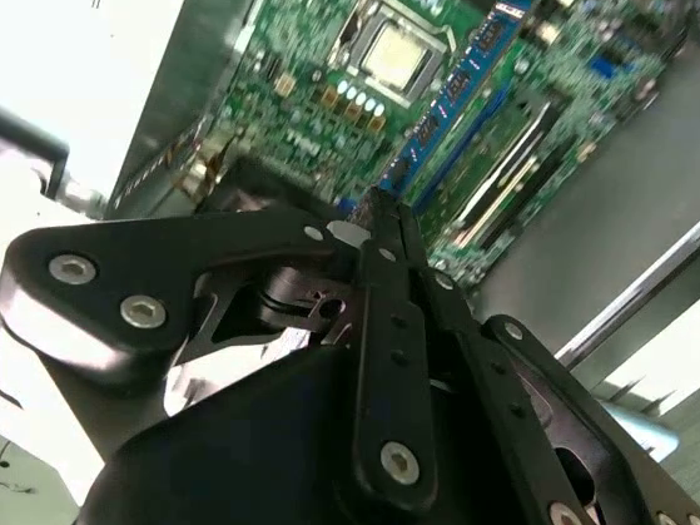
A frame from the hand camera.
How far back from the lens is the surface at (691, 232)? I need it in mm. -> The surface at (691, 232) sits about 219 mm away.
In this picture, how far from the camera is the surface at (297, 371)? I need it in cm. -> 8.2 cm or so.
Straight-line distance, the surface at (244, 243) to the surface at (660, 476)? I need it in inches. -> About 3.6 in, straight-line.
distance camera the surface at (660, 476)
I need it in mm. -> It's roughly 94 mm from the lens.
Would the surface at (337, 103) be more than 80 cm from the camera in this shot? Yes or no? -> No.
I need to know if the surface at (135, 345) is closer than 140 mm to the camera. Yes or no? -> Yes.
